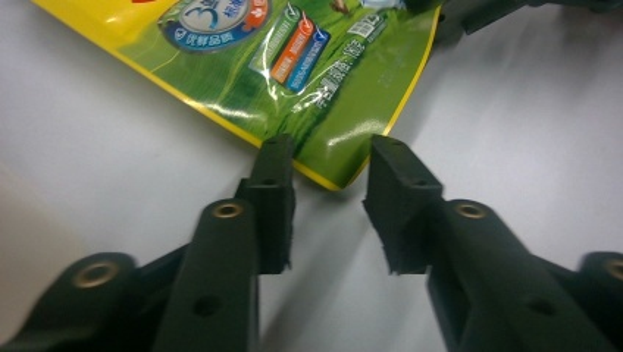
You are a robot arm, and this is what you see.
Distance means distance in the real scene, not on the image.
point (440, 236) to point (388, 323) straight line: 4.1 centimetres
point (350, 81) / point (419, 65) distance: 2.6 centimetres
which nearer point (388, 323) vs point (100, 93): Point (388, 323)
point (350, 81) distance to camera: 10.7 centimetres
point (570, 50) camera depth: 17.1 centimetres
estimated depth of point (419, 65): 11.1 centimetres
